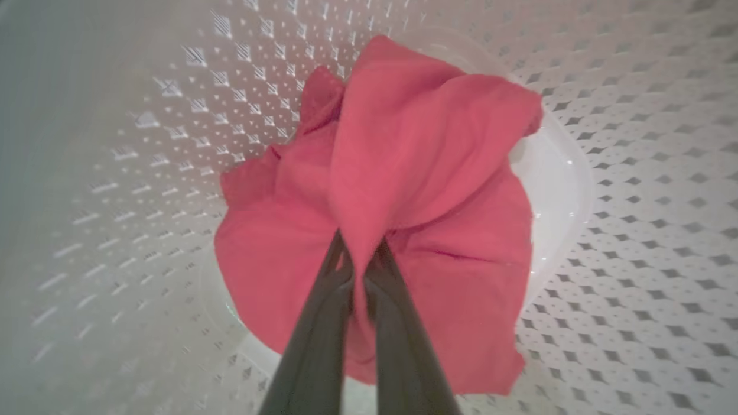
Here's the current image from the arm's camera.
the spot at [446, 14] depth value (cm): 12.6
the spot at [595, 48]/the spot at [581, 205] closer to camera: spot at [595, 48]
the spot at [601, 337] distance from viewpoint (cm): 15.3
the spot at [589, 142] distance to camera (cm): 15.1
